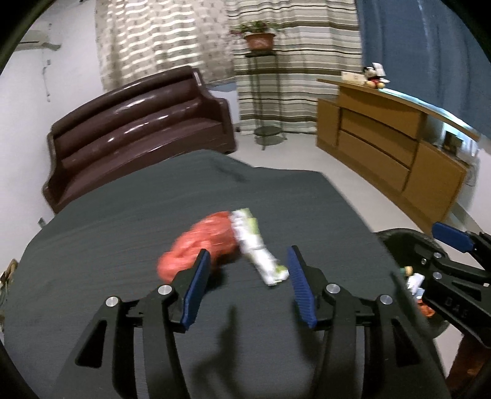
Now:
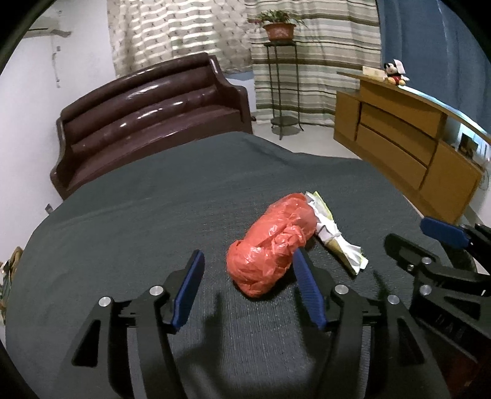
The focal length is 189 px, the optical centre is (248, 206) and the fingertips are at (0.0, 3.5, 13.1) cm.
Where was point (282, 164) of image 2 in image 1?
[235, 180]
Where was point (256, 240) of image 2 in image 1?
[175, 253]
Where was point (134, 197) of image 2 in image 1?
[109, 213]
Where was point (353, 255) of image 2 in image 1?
[271, 267]
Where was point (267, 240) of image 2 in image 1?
[185, 253]
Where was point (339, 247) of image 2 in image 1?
[256, 260]
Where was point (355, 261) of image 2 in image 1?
[271, 272]
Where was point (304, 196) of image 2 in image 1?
[229, 214]
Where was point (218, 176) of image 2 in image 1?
[175, 196]
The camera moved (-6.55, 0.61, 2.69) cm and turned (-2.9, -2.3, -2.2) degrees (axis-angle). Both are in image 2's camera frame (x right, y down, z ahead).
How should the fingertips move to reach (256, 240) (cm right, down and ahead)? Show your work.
Same point in image 1: (175, 253)
Lens distortion: too large to triangulate
Depth by eye ~ 13.5 cm
Right of the camera = (x - centre x) * depth / focal length = (256 - 248) * 13.5 / 189 = 0.6 cm
Down from the camera = (y - centre y) * depth / focal length = (240 - 206) * 13.5 / 189 = 2.4 cm
Offset = (right, down, depth) - fingertips = (0.6, 2.4, 13.5) - (0.0, 3.5, 13.1) = (0.6, -1.1, 0.4) cm
Would closing now pinch that exact spot? maybe
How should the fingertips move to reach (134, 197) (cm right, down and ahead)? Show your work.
Same point in image 1: (109, 213)
Lens distortion: too large to triangulate
Depth by eye ~ 27.3 cm
Right of the camera ~ -19.1 cm
Down from the camera ~ -1.6 cm
Offset = (right, down, depth) - fingertips = (-19.1, -1.6, 27.3) - (0.0, 3.5, 13.1) = (-19.1, -5.1, 14.2) cm
Would closing now pinch that exact spot? no
